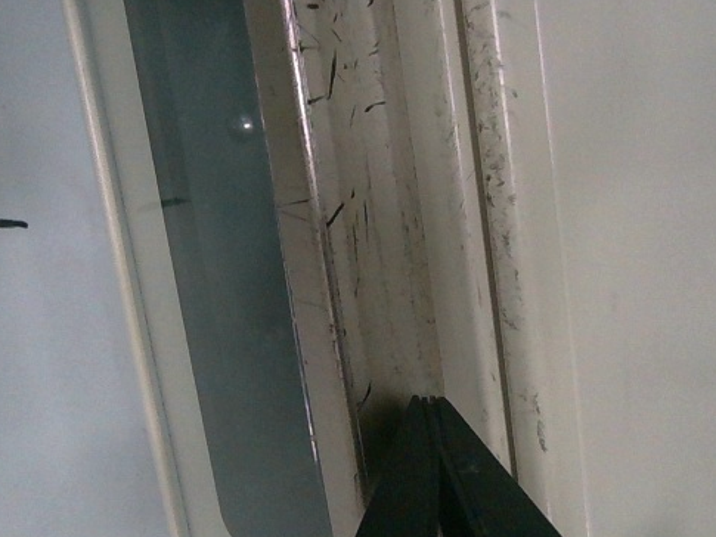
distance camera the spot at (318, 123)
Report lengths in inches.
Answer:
3.5
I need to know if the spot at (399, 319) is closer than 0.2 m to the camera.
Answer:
yep
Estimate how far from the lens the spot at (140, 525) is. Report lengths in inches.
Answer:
10.4
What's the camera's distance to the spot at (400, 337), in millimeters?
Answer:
100
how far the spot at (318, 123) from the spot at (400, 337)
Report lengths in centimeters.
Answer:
3.8
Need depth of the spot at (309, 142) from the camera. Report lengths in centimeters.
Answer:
8.9
